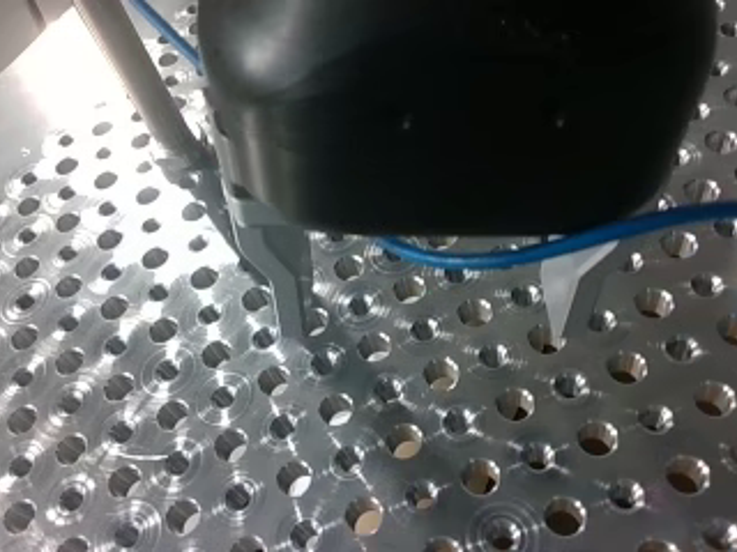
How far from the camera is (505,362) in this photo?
0.177m

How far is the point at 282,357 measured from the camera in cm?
19.1

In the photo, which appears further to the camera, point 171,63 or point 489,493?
point 171,63

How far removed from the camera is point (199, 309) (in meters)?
0.206

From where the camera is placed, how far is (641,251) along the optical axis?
186 millimetres

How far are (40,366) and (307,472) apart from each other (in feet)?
0.297

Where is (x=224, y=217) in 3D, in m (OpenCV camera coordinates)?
(-0.046, -0.019, 0.226)

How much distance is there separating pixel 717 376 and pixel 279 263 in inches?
4.16

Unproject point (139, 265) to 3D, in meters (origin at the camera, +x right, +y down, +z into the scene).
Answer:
(-0.072, -0.003, 0.221)

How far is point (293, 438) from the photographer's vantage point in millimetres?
176

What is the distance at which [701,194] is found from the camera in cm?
19.5

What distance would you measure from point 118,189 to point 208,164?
0.032 m

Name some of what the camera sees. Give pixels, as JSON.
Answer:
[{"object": "cable", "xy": [526, 251]}]

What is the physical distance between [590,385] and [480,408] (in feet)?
0.089

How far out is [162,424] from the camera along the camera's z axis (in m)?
0.187

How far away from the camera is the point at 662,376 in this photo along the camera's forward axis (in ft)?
0.544

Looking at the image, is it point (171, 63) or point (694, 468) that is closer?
point (694, 468)

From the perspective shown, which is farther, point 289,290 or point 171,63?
point 171,63
